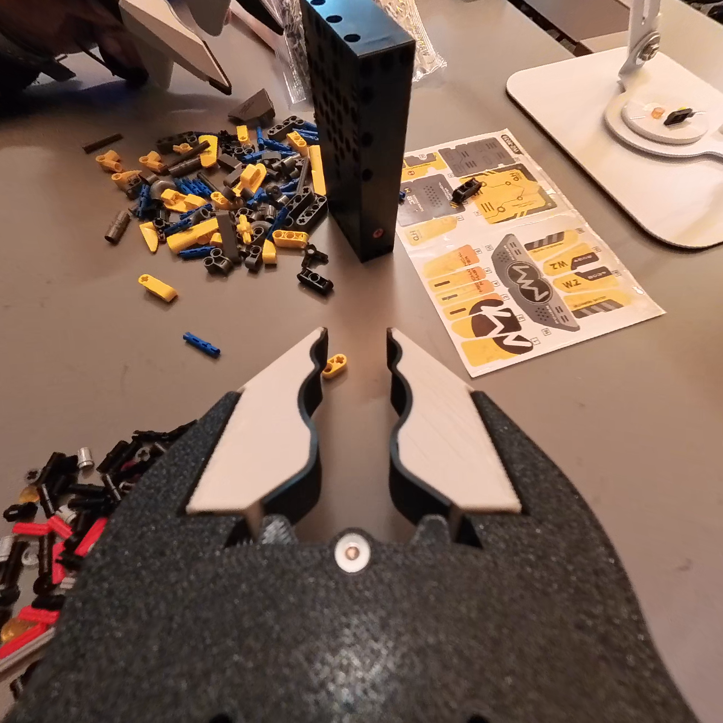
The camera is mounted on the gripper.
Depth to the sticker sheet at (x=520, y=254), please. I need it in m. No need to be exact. 0.20 meters
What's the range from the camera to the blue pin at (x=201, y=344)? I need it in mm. 173 millimeters
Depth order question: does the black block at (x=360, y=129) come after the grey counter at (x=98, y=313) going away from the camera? no
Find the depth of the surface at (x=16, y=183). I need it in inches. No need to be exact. 9 inches
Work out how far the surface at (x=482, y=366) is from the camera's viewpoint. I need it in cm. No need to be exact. 17 centimeters
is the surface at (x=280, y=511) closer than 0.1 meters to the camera yes
